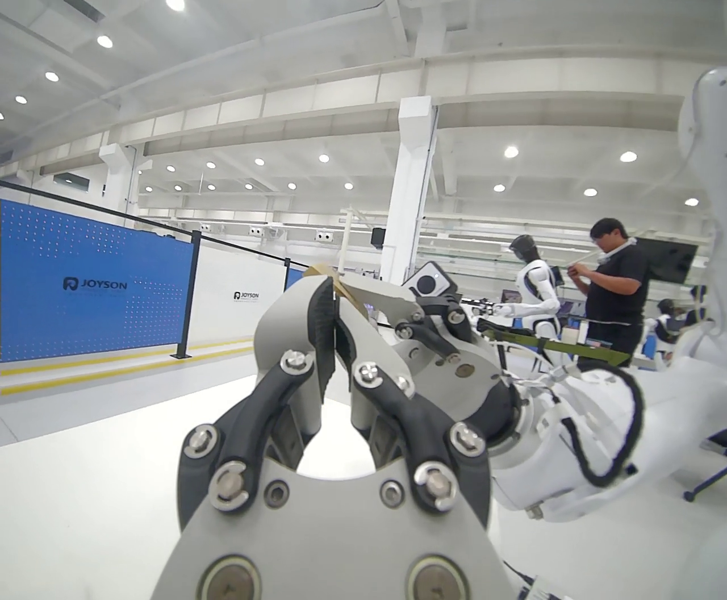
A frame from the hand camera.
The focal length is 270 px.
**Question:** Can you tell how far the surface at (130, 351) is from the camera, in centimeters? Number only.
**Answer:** 209.0

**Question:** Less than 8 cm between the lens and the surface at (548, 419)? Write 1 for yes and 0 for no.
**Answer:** 0

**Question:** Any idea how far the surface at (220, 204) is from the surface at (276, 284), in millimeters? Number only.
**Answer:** 5066

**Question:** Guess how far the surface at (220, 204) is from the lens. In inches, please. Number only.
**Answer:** 288.3

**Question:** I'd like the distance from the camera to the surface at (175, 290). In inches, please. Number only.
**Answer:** 92.7

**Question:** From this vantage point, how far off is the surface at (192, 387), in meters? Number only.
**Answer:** 1.921

